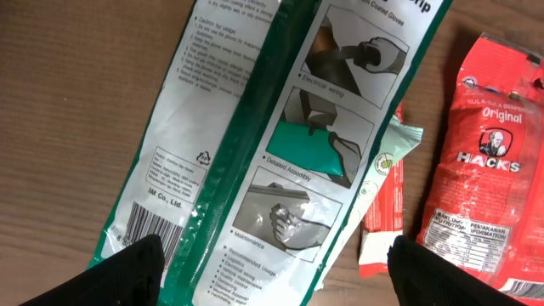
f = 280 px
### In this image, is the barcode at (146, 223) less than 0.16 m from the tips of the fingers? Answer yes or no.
yes

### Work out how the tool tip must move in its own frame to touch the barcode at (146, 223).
left 0.074 m, then down 0.035 m, then forward 0.055 m

